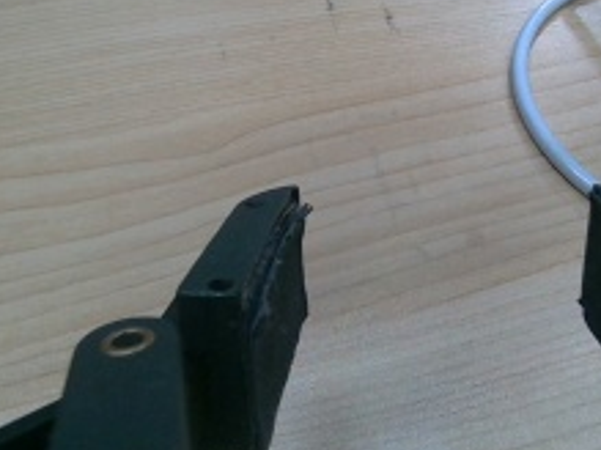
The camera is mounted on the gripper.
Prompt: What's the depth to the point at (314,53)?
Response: 8.4 in.

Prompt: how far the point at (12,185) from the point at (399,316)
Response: 4.9 in.

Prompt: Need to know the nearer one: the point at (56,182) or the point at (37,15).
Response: The point at (56,182).

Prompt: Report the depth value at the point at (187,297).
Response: 2.9 in.

